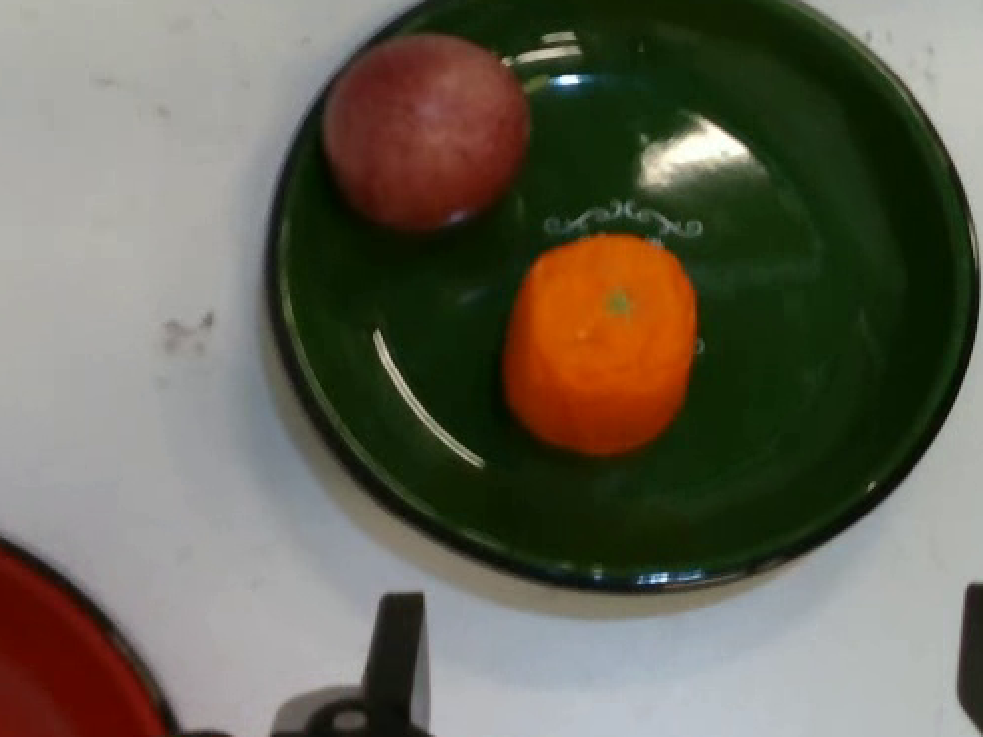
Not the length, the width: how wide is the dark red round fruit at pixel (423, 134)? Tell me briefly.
6.5 cm wide.
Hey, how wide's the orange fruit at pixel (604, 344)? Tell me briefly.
Somewhere near 5.8 cm.
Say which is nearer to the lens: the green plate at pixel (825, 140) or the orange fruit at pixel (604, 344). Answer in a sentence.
It's the orange fruit.
